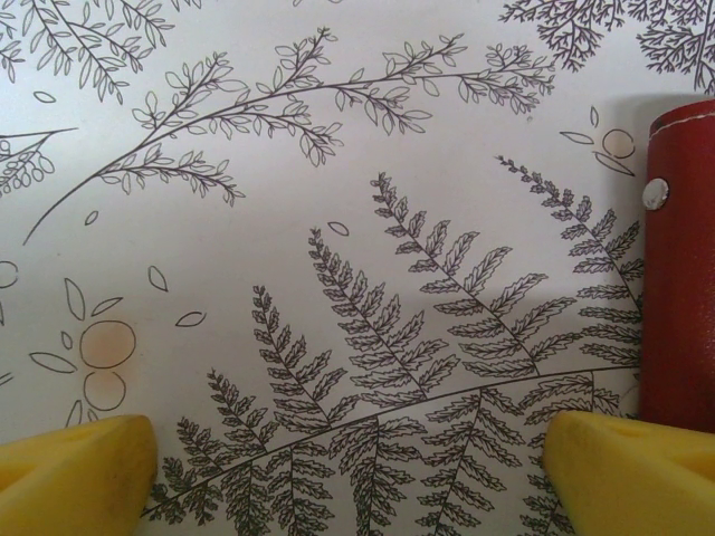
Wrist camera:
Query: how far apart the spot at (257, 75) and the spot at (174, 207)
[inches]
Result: 1.5in.
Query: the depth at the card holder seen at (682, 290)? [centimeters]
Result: 8.4cm.
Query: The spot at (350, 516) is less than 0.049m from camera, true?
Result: No.
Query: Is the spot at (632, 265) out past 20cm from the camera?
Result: No.
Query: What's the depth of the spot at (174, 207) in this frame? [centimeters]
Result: 10.2cm.
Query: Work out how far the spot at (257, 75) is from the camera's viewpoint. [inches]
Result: 4.2in.
